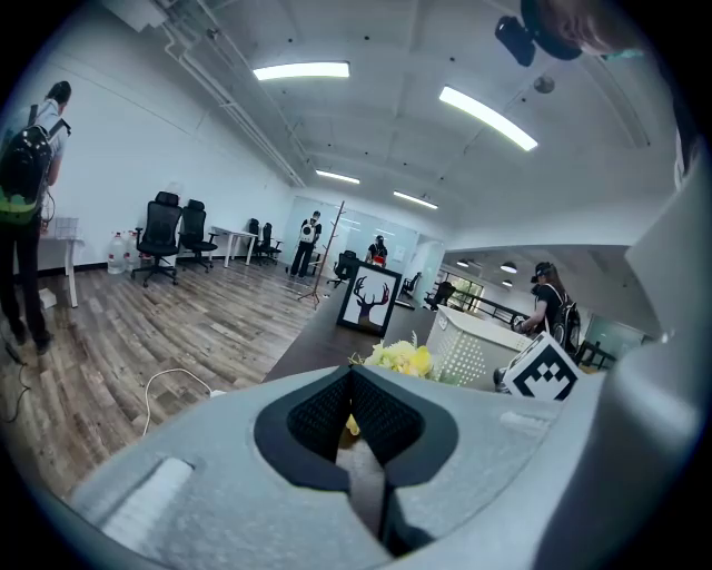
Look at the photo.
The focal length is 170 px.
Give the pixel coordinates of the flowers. (402, 360)
